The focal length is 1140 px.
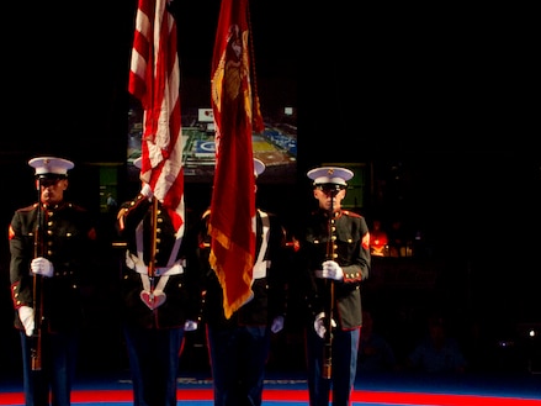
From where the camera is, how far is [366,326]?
18.0 meters

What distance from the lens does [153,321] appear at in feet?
28.0

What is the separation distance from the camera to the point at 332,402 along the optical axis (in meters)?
8.72

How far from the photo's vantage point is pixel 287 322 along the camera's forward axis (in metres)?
19.3

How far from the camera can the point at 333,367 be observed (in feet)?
28.5

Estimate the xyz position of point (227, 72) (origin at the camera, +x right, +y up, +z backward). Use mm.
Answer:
(-333, 989, -8805)

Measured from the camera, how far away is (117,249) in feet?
29.2

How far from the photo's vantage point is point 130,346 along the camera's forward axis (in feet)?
28.4

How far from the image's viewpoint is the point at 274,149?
2434 cm

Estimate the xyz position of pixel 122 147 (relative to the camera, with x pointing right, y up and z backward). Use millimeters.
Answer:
(-3467, 1296, -26783)

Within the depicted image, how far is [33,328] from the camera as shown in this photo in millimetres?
8426

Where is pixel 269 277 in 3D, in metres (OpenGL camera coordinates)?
(-0.01, -0.58, -8.97)
